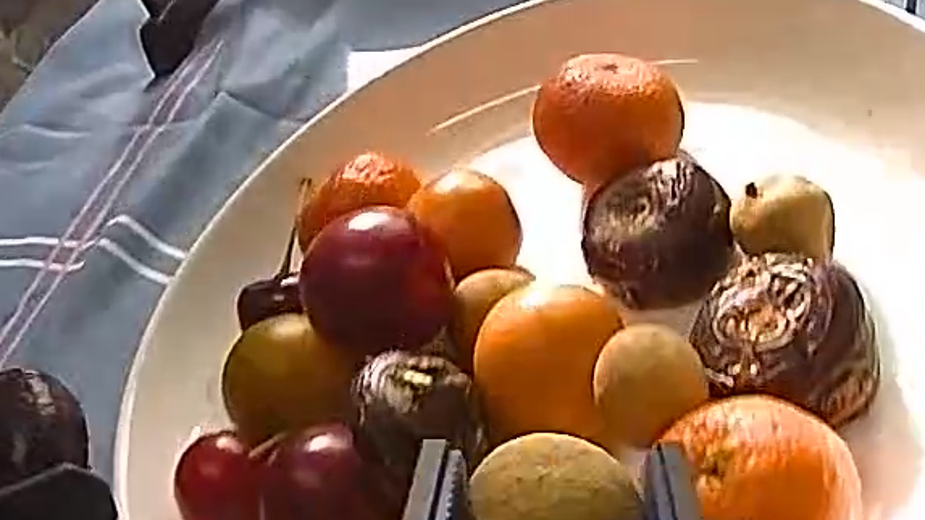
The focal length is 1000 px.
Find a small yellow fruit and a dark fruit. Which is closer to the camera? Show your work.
Small yellow fruit: pixel (651, 378), depth: about 20.9 cm
Dark fruit: pixel (373, 283), depth: about 24.3 cm
Comparison: 20.9 < 24.3
Closer to the camera: small yellow fruit
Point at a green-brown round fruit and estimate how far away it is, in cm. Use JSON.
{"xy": [552, 509], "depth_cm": 11.5}
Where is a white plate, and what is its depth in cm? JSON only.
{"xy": [812, 79], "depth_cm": 29.1}
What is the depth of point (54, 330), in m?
0.344
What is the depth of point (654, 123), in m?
0.283
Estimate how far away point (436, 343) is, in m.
0.252
